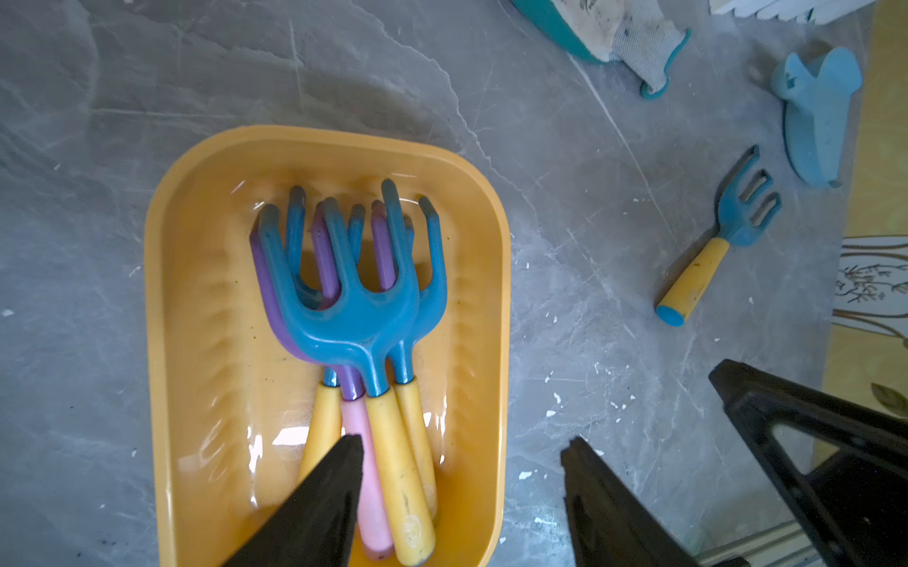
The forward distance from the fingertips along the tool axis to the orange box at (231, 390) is 76mm.
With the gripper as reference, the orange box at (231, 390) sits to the left.
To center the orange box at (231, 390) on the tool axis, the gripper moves 133mm to the left and 54mm down.
